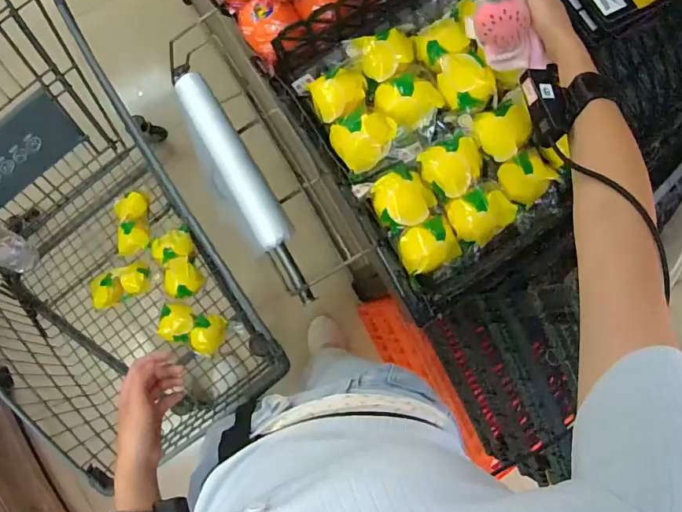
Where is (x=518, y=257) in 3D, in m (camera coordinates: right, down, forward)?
(0.220, 0.007, 0.569)

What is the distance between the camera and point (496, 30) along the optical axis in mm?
463

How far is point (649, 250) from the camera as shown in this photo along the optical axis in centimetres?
29.2

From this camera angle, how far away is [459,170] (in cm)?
53.6

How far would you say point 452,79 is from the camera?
54.5 cm

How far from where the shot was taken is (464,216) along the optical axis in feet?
1.794

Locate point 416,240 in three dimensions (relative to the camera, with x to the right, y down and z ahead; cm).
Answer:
(8.4, -1.6, 53.5)

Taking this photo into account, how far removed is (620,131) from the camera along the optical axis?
1.177 feet

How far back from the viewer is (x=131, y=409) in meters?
0.450

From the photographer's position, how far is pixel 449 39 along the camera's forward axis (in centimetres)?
54.9

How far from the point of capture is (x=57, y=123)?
736 mm

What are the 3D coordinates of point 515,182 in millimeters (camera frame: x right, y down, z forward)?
(211, -81, 549)
